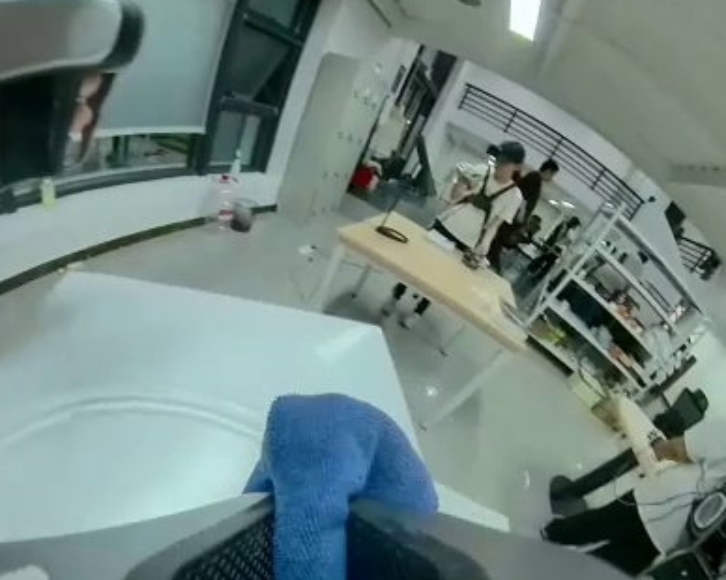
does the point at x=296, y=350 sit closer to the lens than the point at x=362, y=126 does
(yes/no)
yes
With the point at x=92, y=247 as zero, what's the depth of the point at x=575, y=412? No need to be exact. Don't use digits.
one hundred six centimetres
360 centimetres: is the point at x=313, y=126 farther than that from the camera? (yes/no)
no
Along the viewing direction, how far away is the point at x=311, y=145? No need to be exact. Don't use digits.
two hundred eighty centimetres
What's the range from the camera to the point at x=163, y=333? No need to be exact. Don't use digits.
seventeen centimetres
